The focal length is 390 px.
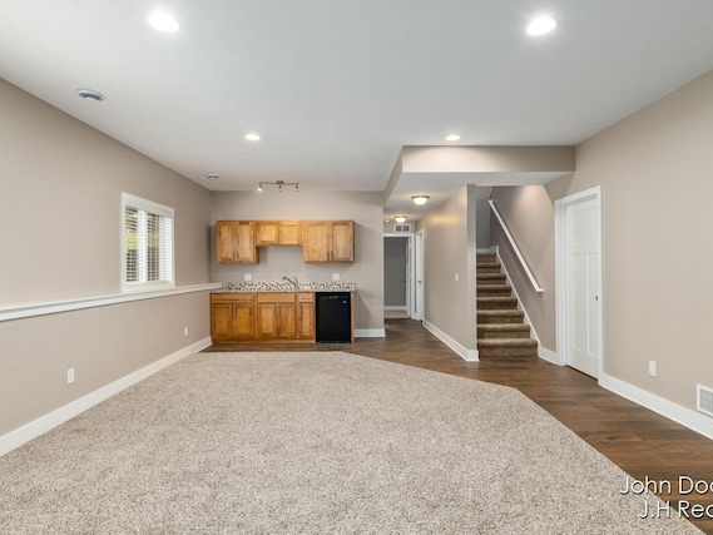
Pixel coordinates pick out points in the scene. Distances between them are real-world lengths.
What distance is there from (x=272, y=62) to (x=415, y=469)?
2818 millimetres

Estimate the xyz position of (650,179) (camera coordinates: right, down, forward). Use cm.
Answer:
(261, -78, 340)

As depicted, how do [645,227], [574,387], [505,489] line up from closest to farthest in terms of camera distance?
[505,489], [645,227], [574,387]

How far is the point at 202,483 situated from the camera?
2271 mm

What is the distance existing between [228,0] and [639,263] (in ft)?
12.7

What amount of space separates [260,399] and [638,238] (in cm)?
389

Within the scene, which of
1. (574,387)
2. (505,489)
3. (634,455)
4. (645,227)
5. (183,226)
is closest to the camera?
(505,489)

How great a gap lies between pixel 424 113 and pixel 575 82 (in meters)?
1.20

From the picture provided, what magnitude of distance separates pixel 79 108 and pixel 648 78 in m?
4.63

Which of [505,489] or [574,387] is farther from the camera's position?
[574,387]

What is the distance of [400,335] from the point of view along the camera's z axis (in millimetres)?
7352

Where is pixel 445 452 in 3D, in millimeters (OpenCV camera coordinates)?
(603, 1254, 2612)

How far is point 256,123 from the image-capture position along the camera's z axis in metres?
3.75

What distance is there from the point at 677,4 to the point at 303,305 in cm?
567

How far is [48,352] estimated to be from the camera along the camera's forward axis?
10.4 feet

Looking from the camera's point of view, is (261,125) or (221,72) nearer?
(221,72)

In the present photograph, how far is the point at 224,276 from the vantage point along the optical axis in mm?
7162

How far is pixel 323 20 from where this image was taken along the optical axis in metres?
2.20

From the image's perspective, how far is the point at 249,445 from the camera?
276 cm

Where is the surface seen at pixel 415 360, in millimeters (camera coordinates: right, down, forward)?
(820, 1287, 5364)

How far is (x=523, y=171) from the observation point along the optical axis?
4.53m

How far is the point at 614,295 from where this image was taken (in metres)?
3.90

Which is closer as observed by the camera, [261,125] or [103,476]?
[103,476]
